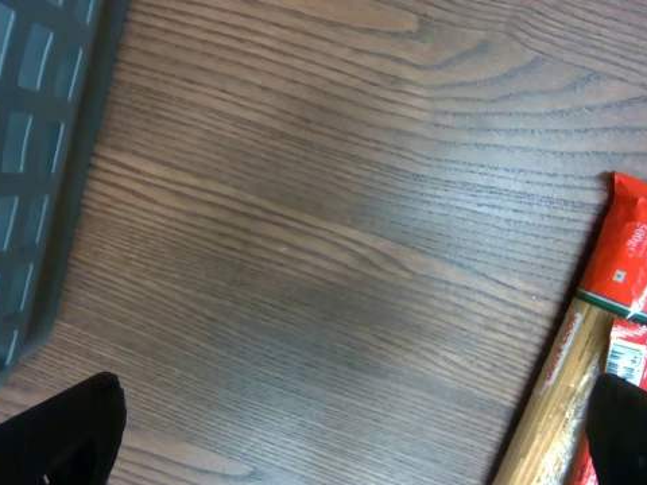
(1) Checking: how far is the point at column 322, row 282 from my camera right now?
A. 0.14 meters B. 0.25 meters C. 0.47 meters
Solution: B
(2) Report the point-to-point distance between the point at column 188, row 143 and the point at column 609, row 262.
A. 0.24 meters B. 0.36 meters C. 0.85 meters D. 0.56 meters
Solution: A
(3) Depth check: is the point at column 624, row 367 in front of the point at column 188, row 143 from the camera's point of view?
A. Yes B. No
Solution: A
(4) Given 0.09 meters, is the point at column 609, row 262 nearer the camera than that?
A. Yes B. No
Solution: B
